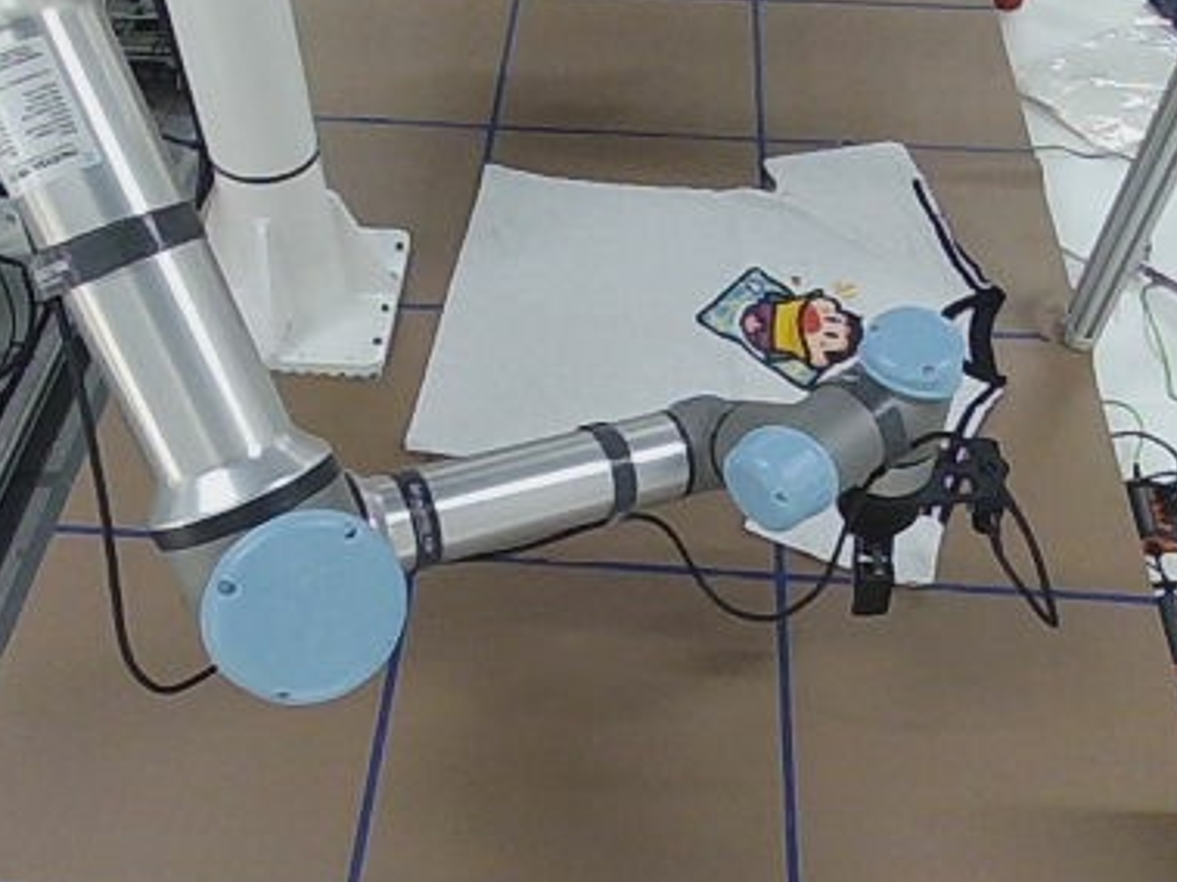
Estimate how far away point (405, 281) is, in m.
1.500
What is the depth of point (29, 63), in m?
0.560
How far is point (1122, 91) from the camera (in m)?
1.941
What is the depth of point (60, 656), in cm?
117.9
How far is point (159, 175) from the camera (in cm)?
60.2
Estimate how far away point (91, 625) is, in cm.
119.7
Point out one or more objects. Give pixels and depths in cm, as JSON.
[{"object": "clear plastic bag", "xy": [1110, 82], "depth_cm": 197.1}, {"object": "orange grey usb hub", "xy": [1159, 510], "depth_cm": 137.9}]
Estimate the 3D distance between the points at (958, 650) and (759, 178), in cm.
80.7
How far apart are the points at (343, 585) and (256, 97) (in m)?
0.772
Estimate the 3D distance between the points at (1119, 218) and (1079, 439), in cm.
24.8
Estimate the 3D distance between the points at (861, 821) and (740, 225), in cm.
87.8
